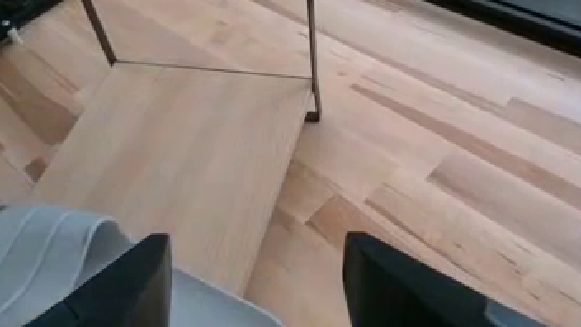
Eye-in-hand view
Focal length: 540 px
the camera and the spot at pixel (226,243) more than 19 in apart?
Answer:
Nope
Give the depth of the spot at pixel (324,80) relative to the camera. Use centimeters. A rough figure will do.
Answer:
52
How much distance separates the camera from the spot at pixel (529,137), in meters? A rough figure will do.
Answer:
0.46
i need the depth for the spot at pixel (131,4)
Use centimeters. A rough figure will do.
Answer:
64
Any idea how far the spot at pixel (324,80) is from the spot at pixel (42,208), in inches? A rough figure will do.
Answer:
12
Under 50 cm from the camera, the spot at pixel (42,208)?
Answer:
Yep
